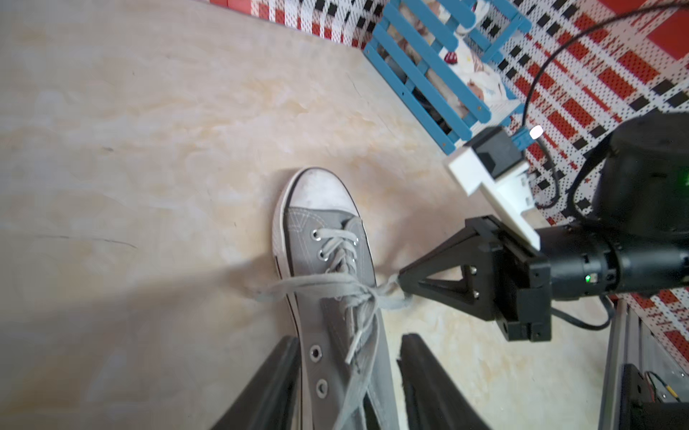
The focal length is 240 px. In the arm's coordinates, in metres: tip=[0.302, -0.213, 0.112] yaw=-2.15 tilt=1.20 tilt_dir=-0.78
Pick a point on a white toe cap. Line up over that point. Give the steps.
White toe cap: pixel (319, 193)
Going straight down, the gripper lands at: (280, 380)
Offset right in the image ≈ 0.001 m
Offset up in the image ≈ 0.128 m
Image right, in the arm's axes = (cos(yaw), sin(yaw)) = (cos(-2.15), sin(-2.15)) = (-0.547, -0.837)
Image up, in the arm's axes = (-sin(yaw), cos(yaw)) = (0.837, -0.547)
Move = offset right × image right + offset up × image up = 0.001 × (-0.547, -0.837) + 0.128 × (0.837, -0.547) = (0.107, -0.071) m
New position = tip + move = (0.302, -0.213) + (0.107, -0.071) = (0.409, -0.284) m
Length of the move = √(0.107² + (-0.071)²) = 0.128 m
Already lined up (within 0.02 m)? 0.128 ≥ 0.02, so no
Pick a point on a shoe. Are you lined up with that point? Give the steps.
Shoe: pixel (336, 299)
Going straight down, the gripper lands at: (280, 380)
Offset right in the image ≈ 0.016 m
Offset up in the image ≈ 0.036 m
Image right, in the arm's axes = (cos(yaw), sin(yaw)) = (cos(-2.15), sin(-2.15)) = (-0.547, -0.837)
Image up, in the arm's axes = (-sin(yaw), cos(yaw)) = (0.837, -0.547)
Move = offset right × image right + offset up × image up = 0.016 × (-0.547, -0.837) + 0.036 × (0.837, -0.547) = (0.021, -0.033) m
New position = tip + move = (0.302, -0.213) + (0.021, -0.033) = (0.323, -0.246) m
Length of the move = √(0.021² + (-0.033)²) = 0.039 m
Lined up (within 0.02 m)? 0.039 ≥ 0.02, so no
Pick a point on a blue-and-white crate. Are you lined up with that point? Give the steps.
Blue-and-white crate: pixel (479, 117)
Going straight down, the gripper lands at: (280, 380)
Offset right in the image ≈ 0.262 m
Offset up in the image ≈ 0.365 m
Image right, in the arm's axes = (cos(yaw), sin(yaw)) = (cos(-2.15), sin(-2.15)) = (-0.547, -0.837)
Image up, in the arm's axes = (-sin(yaw), cos(yaw)) = (0.837, -0.547)
Move = offset right × image right + offset up × image up = 0.262 × (-0.547, -0.837) + 0.365 × (0.837, -0.547) = (0.162, -0.419) m
New position = tip + move = (0.302, -0.213) + (0.162, -0.419) = (0.464, -0.632) m
Length of the move = √(0.162² + (-0.419)²) = 0.449 m
Lined up (within 0.02 m)? 0.449 ≥ 0.02, so no
